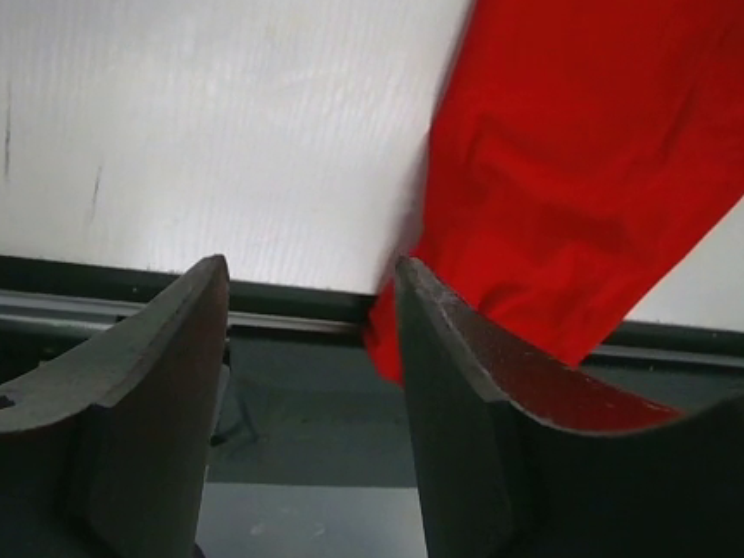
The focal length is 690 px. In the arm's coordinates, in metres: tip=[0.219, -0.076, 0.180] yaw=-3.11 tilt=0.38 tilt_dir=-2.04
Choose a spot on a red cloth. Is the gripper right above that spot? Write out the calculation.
Red cloth: at (667, 11)
Spot straight below the gripper: (218, 25)
Gap right in the image: about 0.195 m
Gap up in the image: about 0.004 m
Image right, in the arm's axes = (cos(yaw), sin(yaw)) = (cos(-3.11), sin(-3.11)) = (-1.000, -0.032)
Image up, in the arm's axes = (-sin(yaw), cos(yaw)) = (0.032, -1.000)
Move = gap right * image right + gap up * image up = 0.195 * (-1.000, -0.032) + 0.004 * (0.032, -1.000) = (-0.195, -0.010) m
Goal = tip + move = (0.219, -0.076) + (-0.195, -0.010) = (0.024, -0.086) m
Distance to move = sqrt((-0.195)^2 + (-0.010)^2) = 0.195 m
Lined up (within 0.02 m)? 0.195 >= 0.02, so no
